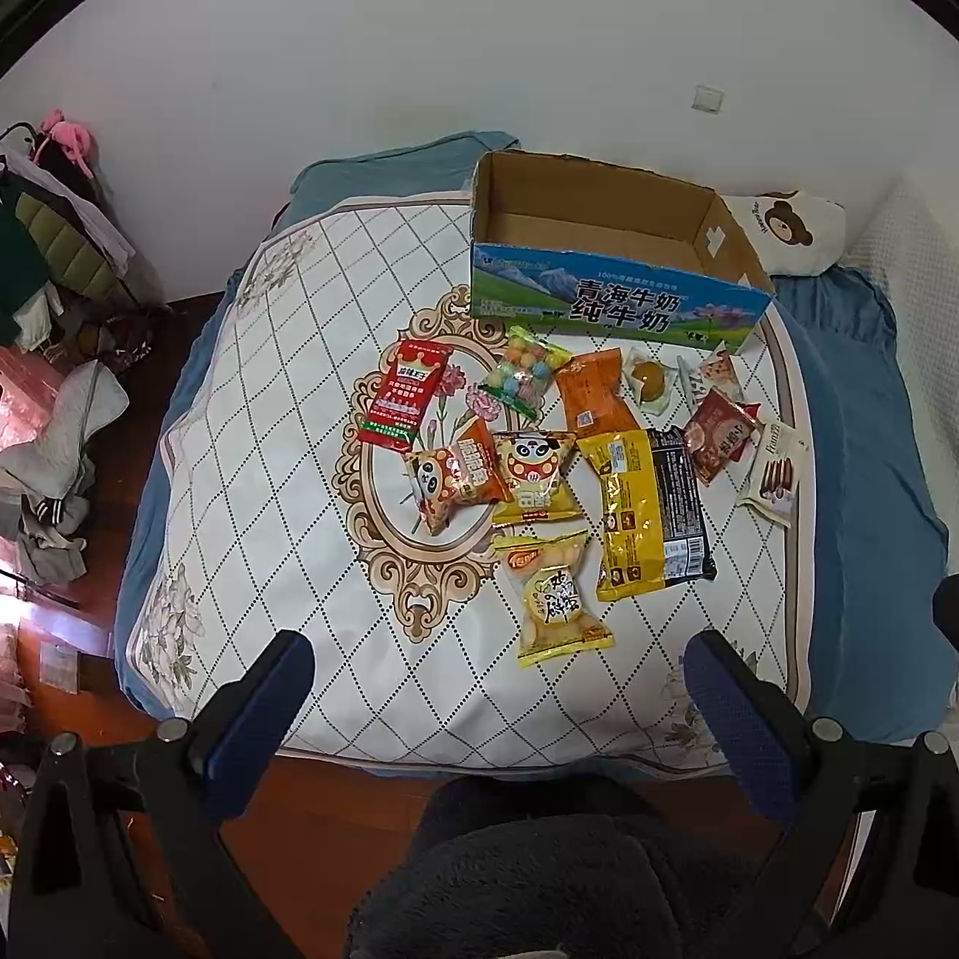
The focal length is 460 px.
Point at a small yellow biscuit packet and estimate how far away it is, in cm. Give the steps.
Pixel: (557, 627)
Endpoints: (541, 539), (566, 653)
Size in the image = √((566 − 541)² + (653 − 539)²) = 117 px
Real size ≈ 11.8 cm
Distance from the camera = focal length × real size / size in the image = 460 × 11.8 / 117 = 46.4 cm
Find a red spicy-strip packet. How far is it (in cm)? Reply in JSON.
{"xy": [397, 411], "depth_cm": 50.4}
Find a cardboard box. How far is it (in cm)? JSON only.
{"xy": [565, 254], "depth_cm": 40.6}
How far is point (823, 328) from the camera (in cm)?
91.7
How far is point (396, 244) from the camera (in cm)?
57.1
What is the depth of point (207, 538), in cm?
45.7
